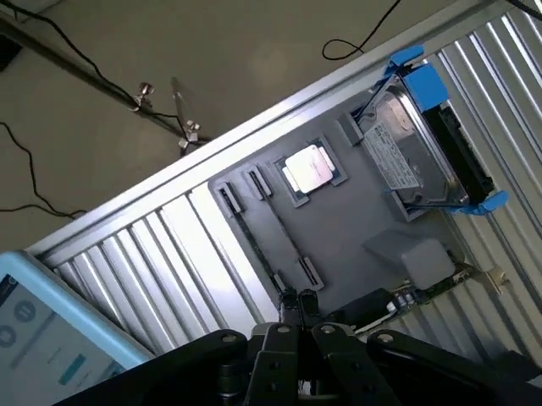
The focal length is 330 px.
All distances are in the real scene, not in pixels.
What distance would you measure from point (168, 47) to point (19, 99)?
0.611m

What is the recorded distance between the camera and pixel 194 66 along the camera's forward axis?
1.225 metres

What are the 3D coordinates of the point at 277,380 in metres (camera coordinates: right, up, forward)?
(0.002, -0.041, 0.078)

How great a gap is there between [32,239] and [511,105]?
1.489 m

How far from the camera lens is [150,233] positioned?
380mm

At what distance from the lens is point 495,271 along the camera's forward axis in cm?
23.9

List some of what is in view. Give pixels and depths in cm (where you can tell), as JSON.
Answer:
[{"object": "green card", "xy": [432, 289]}, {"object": "processor", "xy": [310, 169], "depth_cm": 34.9}, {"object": "ram", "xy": [255, 244], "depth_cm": 36.1}, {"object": "light-blue tablet", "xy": [43, 339], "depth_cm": 34.7}, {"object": "hard drive", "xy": [406, 153], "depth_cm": 25.5}]

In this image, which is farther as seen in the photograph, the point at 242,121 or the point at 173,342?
the point at 242,121

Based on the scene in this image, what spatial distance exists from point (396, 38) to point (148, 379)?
40.2 cm

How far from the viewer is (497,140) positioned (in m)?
0.364

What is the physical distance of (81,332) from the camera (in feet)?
1.118

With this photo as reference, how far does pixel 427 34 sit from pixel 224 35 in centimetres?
102.4

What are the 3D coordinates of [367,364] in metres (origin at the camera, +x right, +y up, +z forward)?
(0.025, -0.041, 0.085)

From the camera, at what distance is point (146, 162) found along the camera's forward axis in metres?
1.238

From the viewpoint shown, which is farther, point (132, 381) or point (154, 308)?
point (154, 308)

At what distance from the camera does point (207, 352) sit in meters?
0.094

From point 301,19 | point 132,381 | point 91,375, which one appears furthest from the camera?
point 301,19

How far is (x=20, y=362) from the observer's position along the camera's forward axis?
0.350 m
